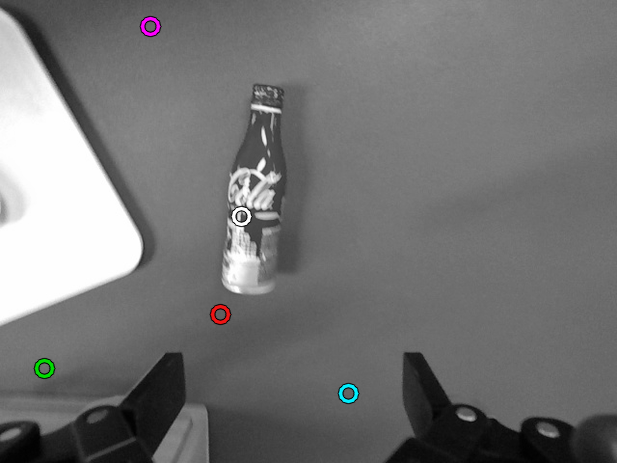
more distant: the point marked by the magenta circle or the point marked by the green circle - the point marked by the green circle
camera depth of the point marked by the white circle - 325 mm
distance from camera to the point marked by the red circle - 406 mm
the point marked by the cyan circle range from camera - 436 mm
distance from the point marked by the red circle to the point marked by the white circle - 138 mm
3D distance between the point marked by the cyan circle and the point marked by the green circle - 353 mm
